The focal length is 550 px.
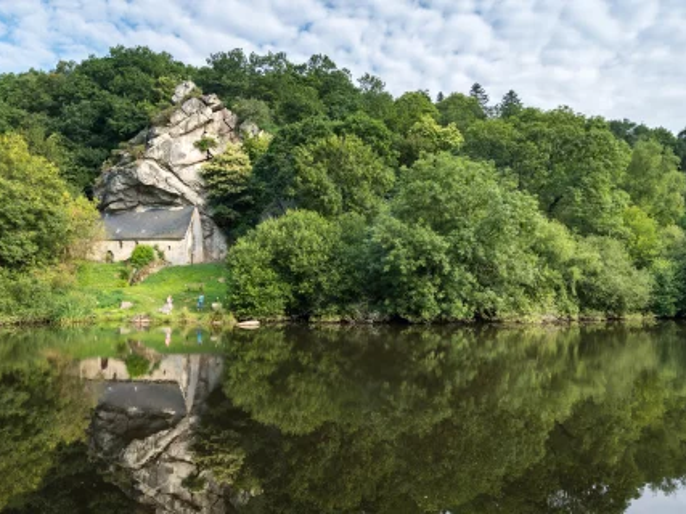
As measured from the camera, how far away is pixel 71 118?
60563 millimetres

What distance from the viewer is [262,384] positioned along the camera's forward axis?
1513cm

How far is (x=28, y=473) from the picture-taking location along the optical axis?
9.11m

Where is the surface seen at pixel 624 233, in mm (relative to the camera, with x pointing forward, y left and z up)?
(38894, -20734, 1724)

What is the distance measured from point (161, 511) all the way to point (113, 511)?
623 millimetres

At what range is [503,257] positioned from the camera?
1206 inches

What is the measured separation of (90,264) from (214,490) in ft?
135

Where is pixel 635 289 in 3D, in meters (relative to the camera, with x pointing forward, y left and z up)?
(34.54, -19.20, -2.17)

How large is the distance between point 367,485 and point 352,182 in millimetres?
35006

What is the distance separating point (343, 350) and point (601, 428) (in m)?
11.8

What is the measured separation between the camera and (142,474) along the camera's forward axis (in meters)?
8.85

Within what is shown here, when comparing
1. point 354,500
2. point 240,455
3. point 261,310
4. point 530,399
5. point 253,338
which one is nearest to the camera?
point 354,500

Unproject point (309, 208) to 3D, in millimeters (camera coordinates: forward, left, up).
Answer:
(41967, 2414, 3658)

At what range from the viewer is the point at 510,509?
731cm

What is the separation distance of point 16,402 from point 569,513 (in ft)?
40.7

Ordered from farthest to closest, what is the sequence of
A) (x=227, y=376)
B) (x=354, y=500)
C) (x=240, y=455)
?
(x=227, y=376) → (x=240, y=455) → (x=354, y=500)

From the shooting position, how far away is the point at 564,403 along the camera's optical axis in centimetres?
1272

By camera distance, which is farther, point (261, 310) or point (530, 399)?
point (261, 310)

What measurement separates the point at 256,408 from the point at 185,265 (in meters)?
35.5

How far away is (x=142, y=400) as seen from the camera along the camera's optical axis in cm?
1402

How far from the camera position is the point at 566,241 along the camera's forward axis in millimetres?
34589

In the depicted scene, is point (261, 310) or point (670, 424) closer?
point (670, 424)

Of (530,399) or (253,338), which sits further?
(253,338)
